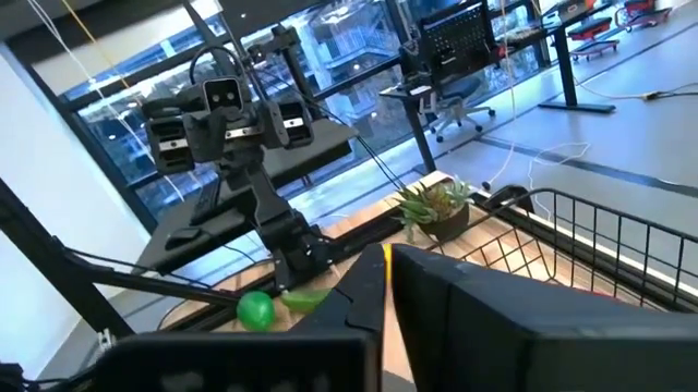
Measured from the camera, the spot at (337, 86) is 3.53 m away.
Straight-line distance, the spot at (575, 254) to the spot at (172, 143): 0.54 m.
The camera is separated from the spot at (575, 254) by 0.48 m.
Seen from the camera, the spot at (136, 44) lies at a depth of 3.00 m.
